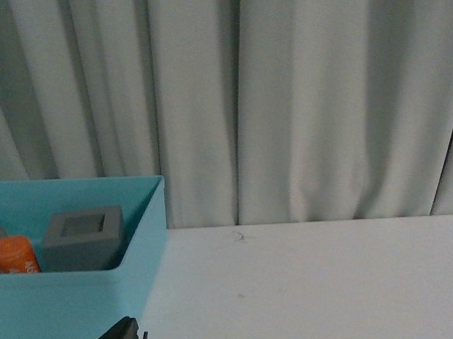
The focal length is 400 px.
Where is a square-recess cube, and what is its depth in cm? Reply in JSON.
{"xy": [84, 239], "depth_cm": 48.1}
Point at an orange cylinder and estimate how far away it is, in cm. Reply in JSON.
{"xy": [10, 255], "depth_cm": 46.3}
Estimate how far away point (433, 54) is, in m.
0.521
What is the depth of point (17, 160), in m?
0.590
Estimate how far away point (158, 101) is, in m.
0.538
